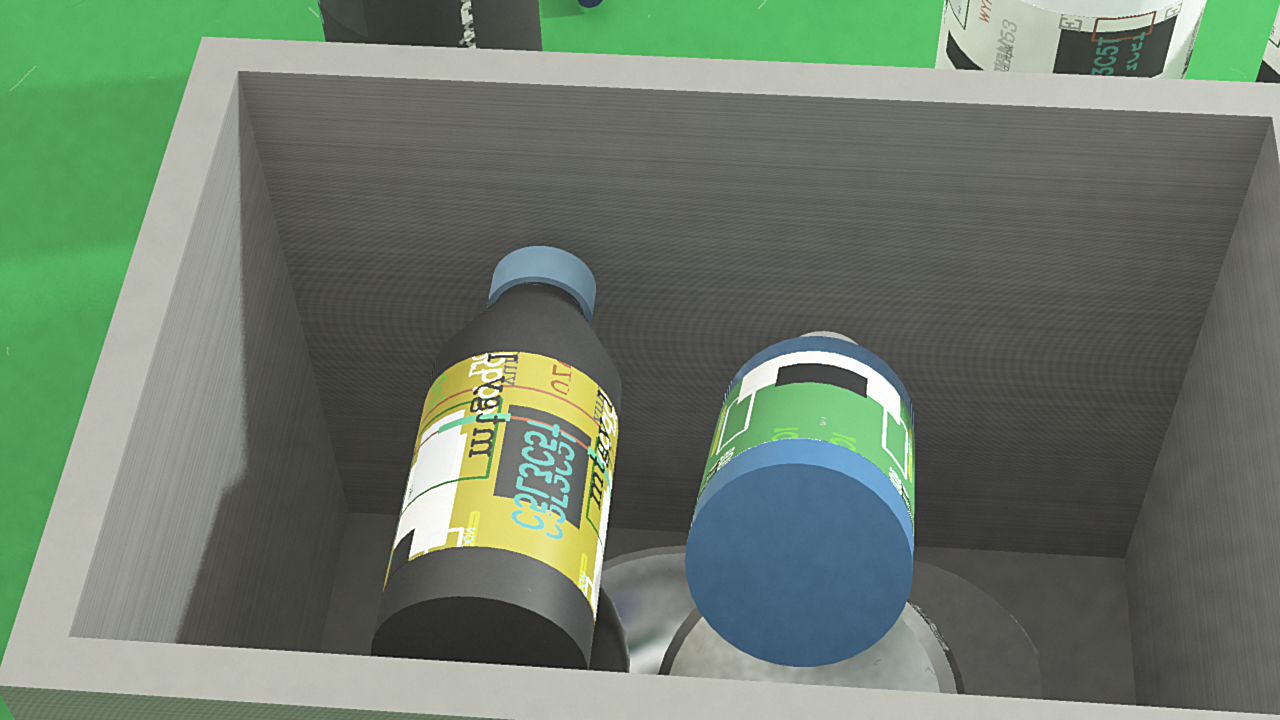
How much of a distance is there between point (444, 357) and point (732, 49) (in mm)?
366

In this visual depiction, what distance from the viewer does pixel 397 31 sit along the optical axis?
719mm

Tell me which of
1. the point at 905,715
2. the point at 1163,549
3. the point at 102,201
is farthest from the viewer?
the point at 102,201

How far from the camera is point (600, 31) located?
85.2cm

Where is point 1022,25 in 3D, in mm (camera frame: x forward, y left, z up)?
(638, -126, 110)

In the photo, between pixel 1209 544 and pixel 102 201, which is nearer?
pixel 1209 544

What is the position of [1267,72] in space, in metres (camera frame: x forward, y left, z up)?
(0.709, -0.229, 0.105)

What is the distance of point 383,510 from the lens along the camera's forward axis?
69.3cm

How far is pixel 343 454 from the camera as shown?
0.667 metres

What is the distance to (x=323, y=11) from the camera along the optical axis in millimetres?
741

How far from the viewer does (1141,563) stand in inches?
25.47

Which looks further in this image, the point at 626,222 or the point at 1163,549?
the point at 1163,549

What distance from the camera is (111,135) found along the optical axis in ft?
2.685

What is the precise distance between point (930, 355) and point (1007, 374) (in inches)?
1.01

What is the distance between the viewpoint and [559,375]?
50.0 centimetres

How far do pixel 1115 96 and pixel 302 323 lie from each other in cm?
25.8

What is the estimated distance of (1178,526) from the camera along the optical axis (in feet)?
1.945

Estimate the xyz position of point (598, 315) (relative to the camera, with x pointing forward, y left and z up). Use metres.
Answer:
(0.595, 0.013, 0.014)

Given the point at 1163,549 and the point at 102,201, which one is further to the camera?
the point at 102,201

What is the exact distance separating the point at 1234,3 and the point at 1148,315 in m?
0.335

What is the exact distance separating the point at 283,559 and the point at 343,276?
0.091 m

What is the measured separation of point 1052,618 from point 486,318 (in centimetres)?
25.5

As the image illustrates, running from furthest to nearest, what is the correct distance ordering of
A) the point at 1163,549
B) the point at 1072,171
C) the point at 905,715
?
the point at 1163,549
the point at 1072,171
the point at 905,715
